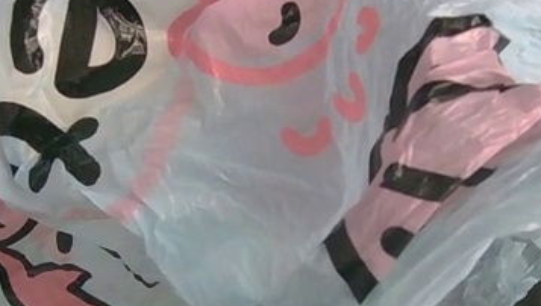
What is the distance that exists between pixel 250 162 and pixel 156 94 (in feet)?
0.08

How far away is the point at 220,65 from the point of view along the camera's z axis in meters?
0.12

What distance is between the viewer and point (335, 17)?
0.11 metres

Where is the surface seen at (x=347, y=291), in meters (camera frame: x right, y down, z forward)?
(0.012, 0.021, 0.097)

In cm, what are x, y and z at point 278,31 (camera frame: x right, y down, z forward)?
(0.2, -2.1, 11.7)

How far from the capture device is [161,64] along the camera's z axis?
0.13m

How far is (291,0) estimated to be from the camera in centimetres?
11.7

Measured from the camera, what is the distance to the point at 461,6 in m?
0.11

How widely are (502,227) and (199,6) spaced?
6.8 centimetres

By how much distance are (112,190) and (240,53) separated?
0.03m

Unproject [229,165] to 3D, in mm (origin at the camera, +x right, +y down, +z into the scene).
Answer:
(-7, 2, 118)

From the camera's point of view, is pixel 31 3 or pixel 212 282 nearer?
pixel 212 282

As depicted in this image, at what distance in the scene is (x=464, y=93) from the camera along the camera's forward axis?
4.01 inches

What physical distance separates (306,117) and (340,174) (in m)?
0.01

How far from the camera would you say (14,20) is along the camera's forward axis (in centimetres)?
13.5

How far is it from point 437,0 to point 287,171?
0.124ft

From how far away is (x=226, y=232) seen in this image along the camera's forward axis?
0.12m

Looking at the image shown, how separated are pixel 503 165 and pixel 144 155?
2.48 inches

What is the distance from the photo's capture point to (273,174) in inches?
4.55
